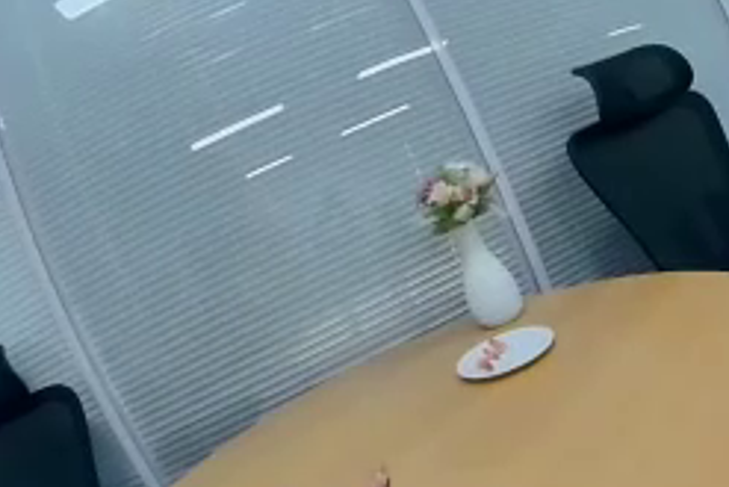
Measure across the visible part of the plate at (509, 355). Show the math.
Real size ≈ 15.3 cm
Edge pixels: (455, 370), (553, 337)
Apparent size = √((553 − 455)² + (370 − 337)²) = 103 px
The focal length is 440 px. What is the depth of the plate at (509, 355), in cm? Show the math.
Distance from the camera = focal length × real size / apparent size = 440 × 15.3 / 103 = 65.4 cm
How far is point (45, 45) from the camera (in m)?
0.91
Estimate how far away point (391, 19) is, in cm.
101.0
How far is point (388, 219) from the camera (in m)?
1.04
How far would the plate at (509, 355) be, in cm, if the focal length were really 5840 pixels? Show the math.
Distance from the camera = focal length × real size / apparent size = 5840 × 15.3 / 103 = 867.5 cm
